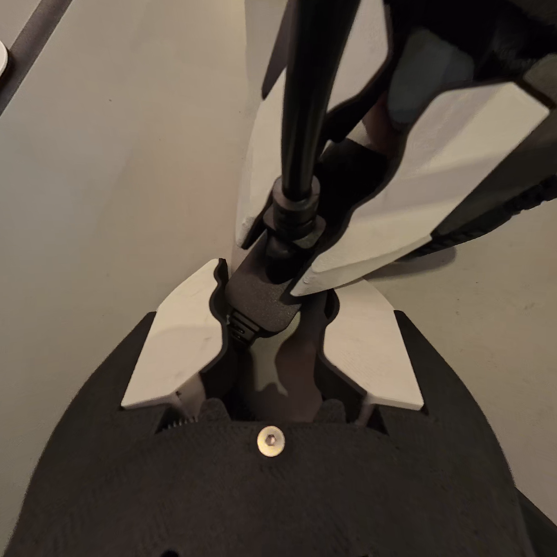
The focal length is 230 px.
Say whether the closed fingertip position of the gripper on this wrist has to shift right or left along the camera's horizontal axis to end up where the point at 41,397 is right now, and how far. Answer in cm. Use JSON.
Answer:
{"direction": "left", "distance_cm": 13.0}

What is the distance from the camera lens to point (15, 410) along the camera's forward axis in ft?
0.418

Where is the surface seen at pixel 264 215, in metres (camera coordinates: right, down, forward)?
(-0.005, -0.023, 0.087)

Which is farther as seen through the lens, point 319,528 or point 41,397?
point 41,397

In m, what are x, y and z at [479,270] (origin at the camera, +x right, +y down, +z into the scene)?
(0.126, -0.005, 0.147)

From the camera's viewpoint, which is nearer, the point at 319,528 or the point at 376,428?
the point at 319,528

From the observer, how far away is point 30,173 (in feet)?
0.514

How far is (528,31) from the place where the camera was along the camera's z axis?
60mm

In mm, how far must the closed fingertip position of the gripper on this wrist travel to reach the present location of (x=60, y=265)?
134

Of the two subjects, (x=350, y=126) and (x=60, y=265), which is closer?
(x=350, y=126)

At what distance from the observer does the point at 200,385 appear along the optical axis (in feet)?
0.218

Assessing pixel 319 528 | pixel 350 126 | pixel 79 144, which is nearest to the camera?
pixel 319 528

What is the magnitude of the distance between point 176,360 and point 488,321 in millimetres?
171

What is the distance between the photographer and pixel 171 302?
95mm

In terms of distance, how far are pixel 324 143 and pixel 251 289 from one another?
0.232 ft

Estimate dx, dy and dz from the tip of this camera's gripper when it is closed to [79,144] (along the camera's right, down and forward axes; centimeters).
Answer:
(-13.7, -8.4, 1.8)

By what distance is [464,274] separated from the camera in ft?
0.480

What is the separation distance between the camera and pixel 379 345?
0.251ft

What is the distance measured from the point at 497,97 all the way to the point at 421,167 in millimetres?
23

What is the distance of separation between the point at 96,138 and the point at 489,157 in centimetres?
22.0

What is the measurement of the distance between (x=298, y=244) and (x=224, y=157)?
0.112 meters

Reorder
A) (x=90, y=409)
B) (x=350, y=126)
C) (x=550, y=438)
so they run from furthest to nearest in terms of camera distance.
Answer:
(x=550, y=438)
(x=350, y=126)
(x=90, y=409)

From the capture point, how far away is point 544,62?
0.060 meters

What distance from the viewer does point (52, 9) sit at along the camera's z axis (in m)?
0.186

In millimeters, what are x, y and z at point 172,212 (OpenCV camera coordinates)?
(-69, -43, 153)

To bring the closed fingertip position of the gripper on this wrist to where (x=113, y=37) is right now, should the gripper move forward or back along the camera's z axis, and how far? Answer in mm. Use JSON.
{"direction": "forward", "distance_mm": 37}

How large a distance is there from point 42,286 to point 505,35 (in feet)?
0.751
